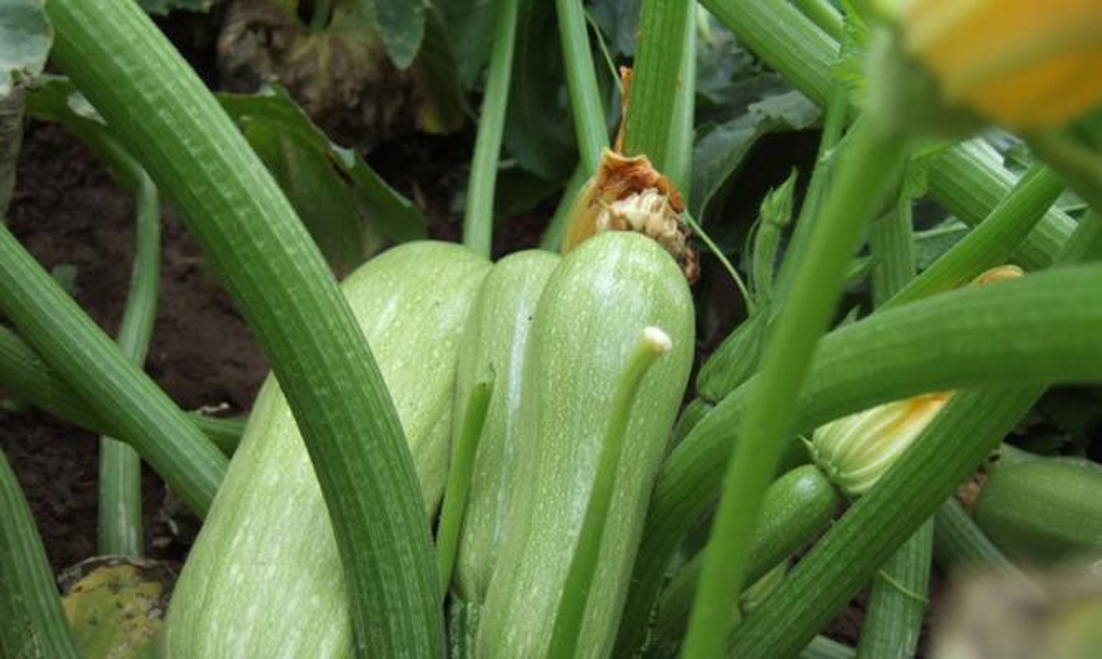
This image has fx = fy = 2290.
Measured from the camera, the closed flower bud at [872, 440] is 98.4cm away.
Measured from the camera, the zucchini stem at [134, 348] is 120.9cm away.
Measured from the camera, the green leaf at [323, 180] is 125.1cm away.
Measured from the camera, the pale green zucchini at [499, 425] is 100.7cm away.
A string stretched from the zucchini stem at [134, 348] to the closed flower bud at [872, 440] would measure 42.5cm.
